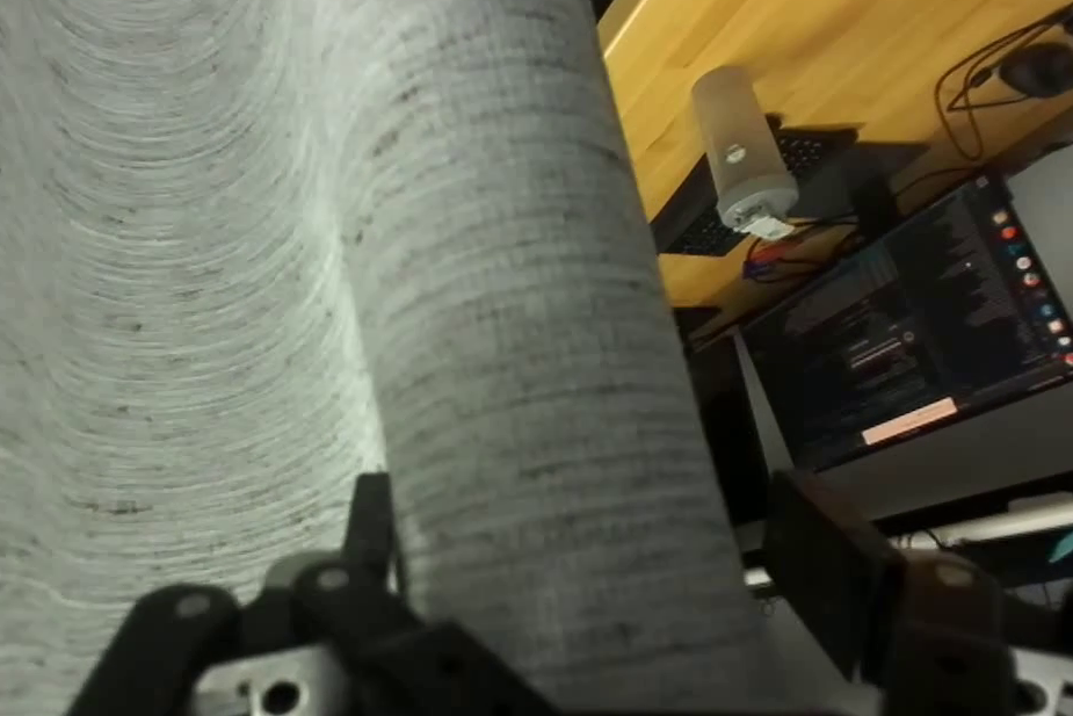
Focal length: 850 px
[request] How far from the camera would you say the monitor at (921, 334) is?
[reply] Maybe 130.1 cm.
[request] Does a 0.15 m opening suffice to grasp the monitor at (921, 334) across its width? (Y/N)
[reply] N
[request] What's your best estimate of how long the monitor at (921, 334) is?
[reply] 51.4 cm or so.
